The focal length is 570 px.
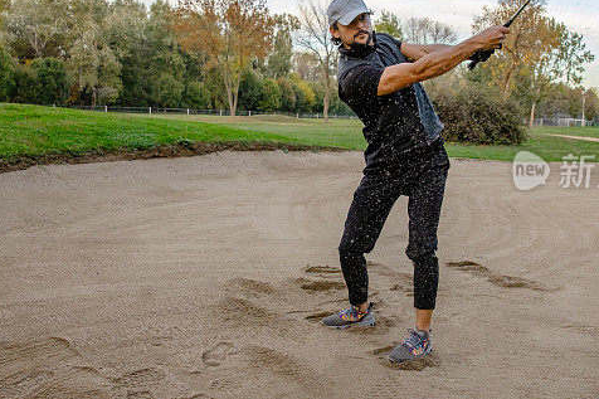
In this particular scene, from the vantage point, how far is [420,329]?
12.9 feet

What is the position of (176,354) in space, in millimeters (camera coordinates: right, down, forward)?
(-817, 1025, 3815)

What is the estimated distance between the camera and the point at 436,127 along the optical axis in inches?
153

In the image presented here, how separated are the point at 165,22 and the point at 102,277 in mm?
58210

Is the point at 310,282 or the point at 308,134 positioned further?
the point at 308,134

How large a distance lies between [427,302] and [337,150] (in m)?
13.4

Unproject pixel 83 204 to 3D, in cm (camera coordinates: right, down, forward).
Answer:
(-317, 7, 828)

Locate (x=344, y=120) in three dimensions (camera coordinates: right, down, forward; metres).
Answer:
(4.90, -8.77, 62.11)

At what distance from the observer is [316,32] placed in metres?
59.0

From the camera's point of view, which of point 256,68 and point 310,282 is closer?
point 310,282

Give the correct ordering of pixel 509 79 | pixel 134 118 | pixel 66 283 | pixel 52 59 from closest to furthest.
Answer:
pixel 66 283, pixel 134 118, pixel 509 79, pixel 52 59

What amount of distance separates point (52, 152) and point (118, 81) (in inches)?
1782

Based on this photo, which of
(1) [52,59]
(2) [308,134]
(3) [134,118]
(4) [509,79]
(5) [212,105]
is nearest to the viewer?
(3) [134,118]

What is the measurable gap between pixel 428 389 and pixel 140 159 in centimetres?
877

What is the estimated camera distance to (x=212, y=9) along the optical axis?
4741 cm

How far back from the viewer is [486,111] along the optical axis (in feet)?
80.9

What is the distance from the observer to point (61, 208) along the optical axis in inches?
314

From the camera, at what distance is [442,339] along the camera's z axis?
424 centimetres

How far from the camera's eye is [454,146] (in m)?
23.3

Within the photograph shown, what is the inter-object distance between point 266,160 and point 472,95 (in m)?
15.0

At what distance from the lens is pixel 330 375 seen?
11.8 feet

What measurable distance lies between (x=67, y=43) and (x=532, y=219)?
55306mm

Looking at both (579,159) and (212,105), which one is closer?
(579,159)
